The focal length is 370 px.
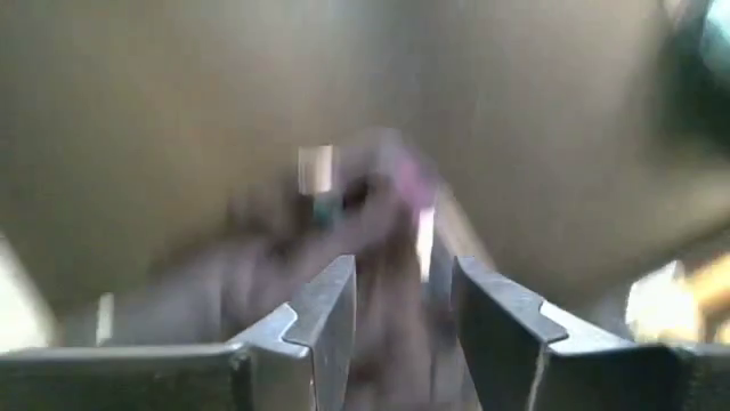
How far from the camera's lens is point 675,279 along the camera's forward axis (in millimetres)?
322

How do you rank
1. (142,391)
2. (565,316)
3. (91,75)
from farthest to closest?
(91,75) > (565,316) > (142,391)

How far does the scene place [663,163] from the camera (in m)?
0.331

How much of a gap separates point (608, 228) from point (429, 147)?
0.181 metres

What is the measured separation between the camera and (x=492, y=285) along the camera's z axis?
82 millimetres

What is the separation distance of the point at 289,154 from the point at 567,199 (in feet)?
0.793

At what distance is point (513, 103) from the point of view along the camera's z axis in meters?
0.310

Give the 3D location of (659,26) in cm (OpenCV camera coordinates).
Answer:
(25.2, -15.6, 31.8)

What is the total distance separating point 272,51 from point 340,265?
9.56 inches

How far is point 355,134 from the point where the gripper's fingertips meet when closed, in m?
0.205

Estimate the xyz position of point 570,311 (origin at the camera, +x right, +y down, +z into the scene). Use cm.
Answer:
(17.0, 8.8, 31.1)

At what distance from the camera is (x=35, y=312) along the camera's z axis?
0.934 ft

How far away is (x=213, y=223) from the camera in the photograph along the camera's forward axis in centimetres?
29.3

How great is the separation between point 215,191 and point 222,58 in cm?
10.2

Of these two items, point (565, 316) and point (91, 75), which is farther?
point (91, 75)

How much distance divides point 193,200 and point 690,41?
17.49 inches

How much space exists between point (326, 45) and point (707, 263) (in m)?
0.382

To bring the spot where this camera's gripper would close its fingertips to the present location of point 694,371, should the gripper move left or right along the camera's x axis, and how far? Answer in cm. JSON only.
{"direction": "right", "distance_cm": 2.0}

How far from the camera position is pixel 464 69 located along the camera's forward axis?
0.993ft

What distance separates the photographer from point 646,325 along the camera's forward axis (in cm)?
24.0

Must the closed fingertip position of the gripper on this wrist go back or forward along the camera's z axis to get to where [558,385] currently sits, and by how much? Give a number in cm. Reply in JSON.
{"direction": "back", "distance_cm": 5.5}

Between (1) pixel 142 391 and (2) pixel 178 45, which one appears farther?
(2) pixel 178 45

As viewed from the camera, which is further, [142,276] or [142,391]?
[142,276]

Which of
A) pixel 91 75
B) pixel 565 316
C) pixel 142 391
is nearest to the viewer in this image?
pixel 142 391

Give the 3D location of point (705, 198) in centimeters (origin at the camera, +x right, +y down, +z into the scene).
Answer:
(31.0, -0.8, 33.8)

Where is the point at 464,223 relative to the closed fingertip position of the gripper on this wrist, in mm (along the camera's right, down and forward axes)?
(71, -5, 206)

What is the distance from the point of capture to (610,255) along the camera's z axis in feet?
1.092
